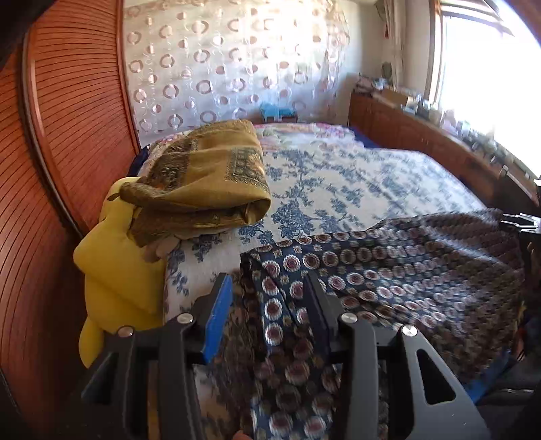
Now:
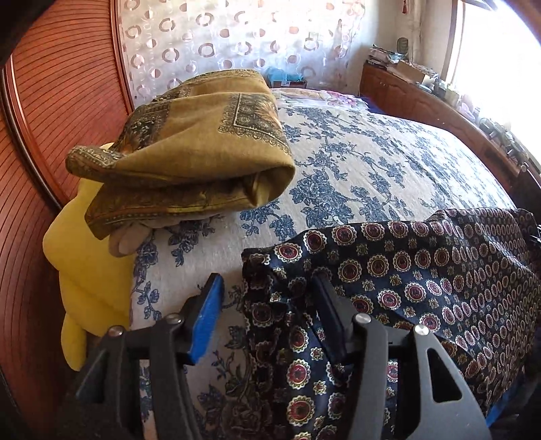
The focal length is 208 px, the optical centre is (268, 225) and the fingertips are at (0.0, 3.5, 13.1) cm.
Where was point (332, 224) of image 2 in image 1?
[298, 235]
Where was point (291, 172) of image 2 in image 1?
[268, 203]
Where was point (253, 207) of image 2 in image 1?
[246, 225]
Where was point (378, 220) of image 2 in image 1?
[333, 231]
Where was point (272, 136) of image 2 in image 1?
[256, 181]
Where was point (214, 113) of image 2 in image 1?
[220, 165]
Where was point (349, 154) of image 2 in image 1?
[317, 186]
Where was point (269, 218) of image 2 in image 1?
[257, 232]
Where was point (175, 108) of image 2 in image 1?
[193, 159]
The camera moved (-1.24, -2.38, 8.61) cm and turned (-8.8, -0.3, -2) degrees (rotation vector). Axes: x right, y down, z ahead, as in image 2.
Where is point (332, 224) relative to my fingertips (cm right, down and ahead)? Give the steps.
Match in image 1: (298, 235)
Lens distortion: too large to triangulate
Estimated depth ≈ 15.5 cm
Right of the camera ≈ 5.0 cm
Down from the camera ≈ 0.0 cm
Offset = (right, down, depth) - fingertips = (5.0, 0.0, 15.5) - (0.0, 3.5, 13.1) = (5.0, -3.5, 2.4) cm
Between the fingers? no
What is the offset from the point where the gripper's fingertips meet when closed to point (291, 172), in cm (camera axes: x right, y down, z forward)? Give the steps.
Match in image 1: (268, 203)
Lens distortion: too large to triangulate
Estimated depth ≈ 13.8 cm
Right of the camera = (x - centre x) · depth / focal length = (291 - 268) · 13.8 / 208 = 1.5 cm
Down from the camera = (y - centre y) · depth / focal length = (172 - 225) · 13.8 / 208 = -3.5 cm
Offset = (right, down, depth) - fingertips = (1.5, -3.5, 13.8) - (0.0, 3.5, 13.1) = (1.5, -7.0, 0.7) cm
Between the fingers? no
